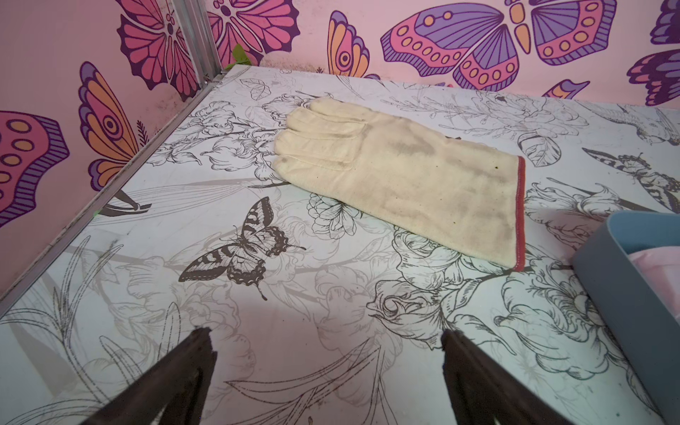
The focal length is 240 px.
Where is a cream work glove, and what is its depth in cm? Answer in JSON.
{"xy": [405, 176], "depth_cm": 22.2}
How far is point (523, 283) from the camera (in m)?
0.18
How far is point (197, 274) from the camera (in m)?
0.17
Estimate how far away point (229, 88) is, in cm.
34.3
